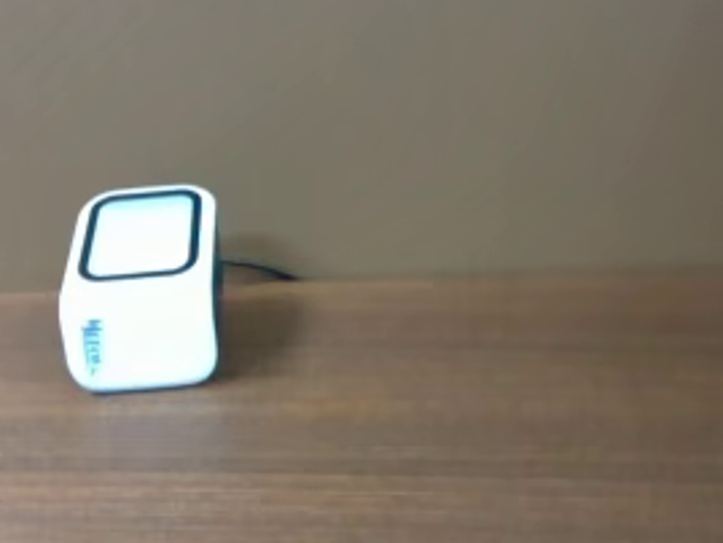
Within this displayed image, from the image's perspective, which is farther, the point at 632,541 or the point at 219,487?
the point at 219,487

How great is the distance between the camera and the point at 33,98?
0.604 metres

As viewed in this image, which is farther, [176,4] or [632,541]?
[176,4]

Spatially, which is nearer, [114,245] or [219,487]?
[219,487]

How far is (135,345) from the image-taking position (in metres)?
0.500

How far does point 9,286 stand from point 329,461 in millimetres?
352

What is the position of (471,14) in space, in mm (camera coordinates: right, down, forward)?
(70, -163, 562)

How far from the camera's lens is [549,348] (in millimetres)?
529

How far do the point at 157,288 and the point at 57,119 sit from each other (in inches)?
7.27

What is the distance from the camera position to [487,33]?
566mm

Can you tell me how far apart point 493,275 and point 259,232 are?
0.171m

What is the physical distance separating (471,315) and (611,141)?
15.0 cm

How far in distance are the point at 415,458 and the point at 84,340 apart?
0.204 m

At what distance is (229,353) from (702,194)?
1.100 feet

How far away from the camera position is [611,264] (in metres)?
0.624

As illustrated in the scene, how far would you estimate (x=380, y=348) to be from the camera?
542 millimetres

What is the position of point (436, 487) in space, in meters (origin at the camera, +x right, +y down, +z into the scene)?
(0.035, 0.103, 0.412)

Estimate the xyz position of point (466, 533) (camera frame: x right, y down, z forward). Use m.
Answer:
(0.046, 0.116, 0.382)

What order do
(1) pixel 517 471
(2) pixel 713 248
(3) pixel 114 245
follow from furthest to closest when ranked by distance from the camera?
(2) pixel 713 248 > (3) pixel 114 245 > (1) pixel 517 471

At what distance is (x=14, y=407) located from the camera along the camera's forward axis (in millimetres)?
505

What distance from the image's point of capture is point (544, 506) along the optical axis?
39.5 centimetres

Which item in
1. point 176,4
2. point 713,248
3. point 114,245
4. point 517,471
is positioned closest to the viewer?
point 517,471

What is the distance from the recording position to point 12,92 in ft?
1.978
